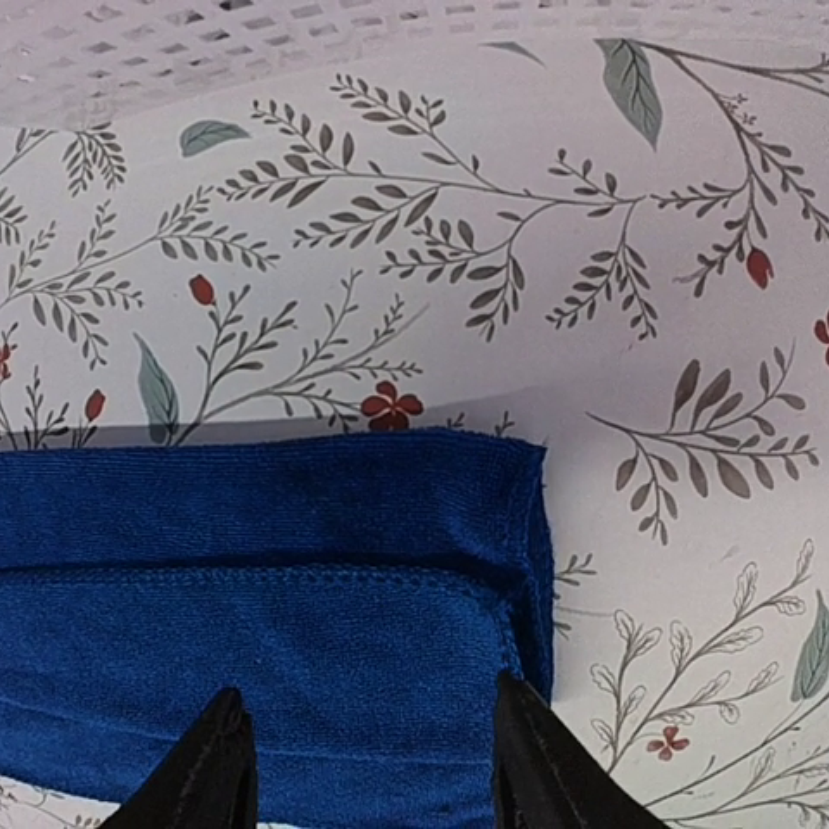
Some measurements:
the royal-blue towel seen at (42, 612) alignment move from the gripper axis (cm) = left: 11 / down: 5
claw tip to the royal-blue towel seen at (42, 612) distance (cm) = 13
